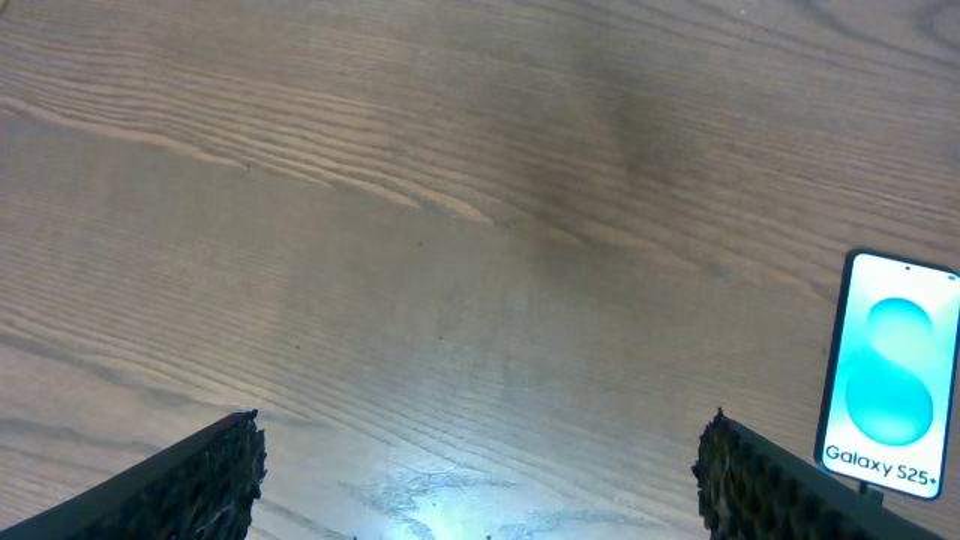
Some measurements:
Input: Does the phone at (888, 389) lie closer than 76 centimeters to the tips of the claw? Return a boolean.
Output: true
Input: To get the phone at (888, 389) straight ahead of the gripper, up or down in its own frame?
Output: down
